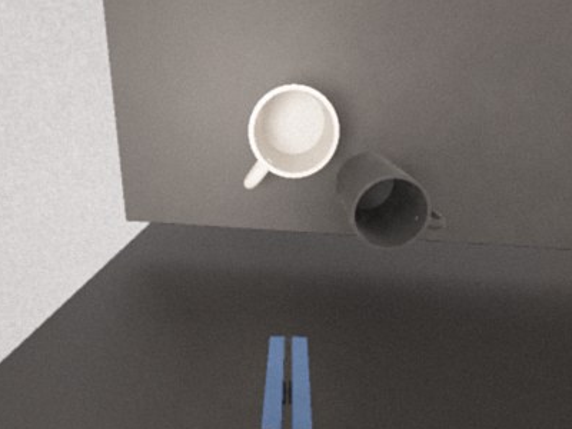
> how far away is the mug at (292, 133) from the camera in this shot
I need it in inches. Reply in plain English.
The mug at (292, 133) lies at roughly 15.6 in from the camera.
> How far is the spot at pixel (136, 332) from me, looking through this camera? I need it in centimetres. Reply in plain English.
The camera is separated from the spot at pixel (136, 332) by 30.3 cm.
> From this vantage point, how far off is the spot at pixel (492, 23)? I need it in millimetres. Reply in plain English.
In camera coordinates, the spot at pixel (492, 23) has a depth of 363 mm.
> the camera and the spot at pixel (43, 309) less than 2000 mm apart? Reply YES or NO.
YES
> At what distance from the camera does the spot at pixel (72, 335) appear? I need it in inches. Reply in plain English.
Looking through the camera, the spot at pixel (72, 335) is about 11.6 in away.
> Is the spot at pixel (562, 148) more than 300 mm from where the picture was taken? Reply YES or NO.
YES
